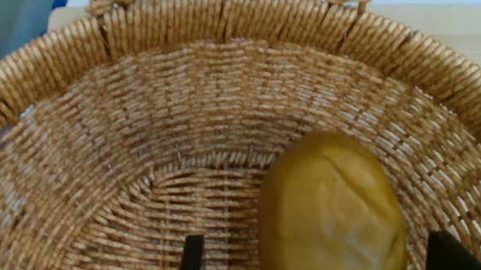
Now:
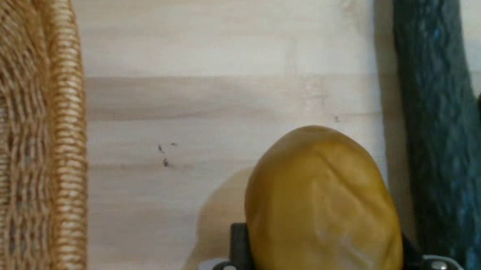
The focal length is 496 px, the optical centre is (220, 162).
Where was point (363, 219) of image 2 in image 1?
moved
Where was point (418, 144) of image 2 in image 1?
out of view
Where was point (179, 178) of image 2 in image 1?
out of view
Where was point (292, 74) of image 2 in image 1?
out of view
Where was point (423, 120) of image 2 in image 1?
out of view
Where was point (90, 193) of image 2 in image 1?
out of view
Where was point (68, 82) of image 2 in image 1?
out of view
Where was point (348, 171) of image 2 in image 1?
moved
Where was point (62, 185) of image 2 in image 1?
out of view
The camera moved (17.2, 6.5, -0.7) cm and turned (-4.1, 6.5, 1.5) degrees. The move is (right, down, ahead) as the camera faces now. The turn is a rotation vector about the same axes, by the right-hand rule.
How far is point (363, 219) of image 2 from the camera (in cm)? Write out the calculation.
Same point in image 1: it moved, so can't triangulate
Depth by eye ≈ 14.6 cm
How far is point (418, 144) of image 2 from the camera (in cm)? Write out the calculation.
Same point in image 1: out of view, so can't triangulate
Depth by eye ≈ 24.3 cm
